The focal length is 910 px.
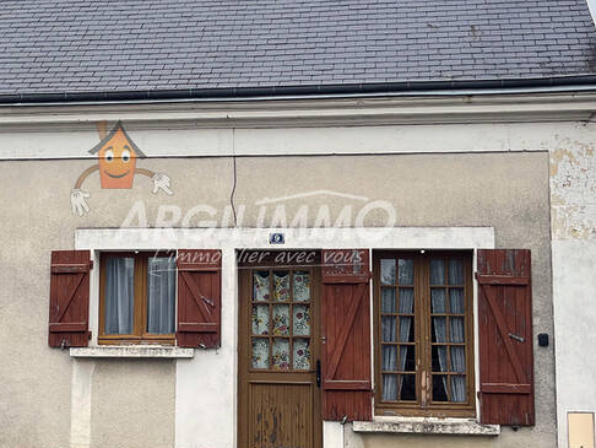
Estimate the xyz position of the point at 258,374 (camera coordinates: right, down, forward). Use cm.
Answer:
(-38, 142, 860)

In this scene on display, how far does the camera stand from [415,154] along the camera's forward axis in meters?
8.45

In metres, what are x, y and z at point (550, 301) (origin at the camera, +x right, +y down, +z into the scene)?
(2.23, 0.68, 8.28)

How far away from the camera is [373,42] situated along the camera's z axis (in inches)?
363

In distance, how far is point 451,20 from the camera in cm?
950

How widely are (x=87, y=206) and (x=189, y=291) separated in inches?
50.6

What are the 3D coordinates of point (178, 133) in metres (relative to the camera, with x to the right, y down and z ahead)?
(-1.15, -0.87, 8.59)

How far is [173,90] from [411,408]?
145 inches

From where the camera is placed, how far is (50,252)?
8.53 m

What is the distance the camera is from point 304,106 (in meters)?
8.39

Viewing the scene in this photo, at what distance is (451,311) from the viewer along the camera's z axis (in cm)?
851

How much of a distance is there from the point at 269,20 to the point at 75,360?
13.7 feet

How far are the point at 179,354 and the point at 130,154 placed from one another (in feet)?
6.41

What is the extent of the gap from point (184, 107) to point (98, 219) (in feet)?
4.41

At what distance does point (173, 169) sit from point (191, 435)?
8.12 ft

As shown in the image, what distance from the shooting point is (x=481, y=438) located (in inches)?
323

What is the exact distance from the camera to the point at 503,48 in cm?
885

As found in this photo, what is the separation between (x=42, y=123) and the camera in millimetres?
8554
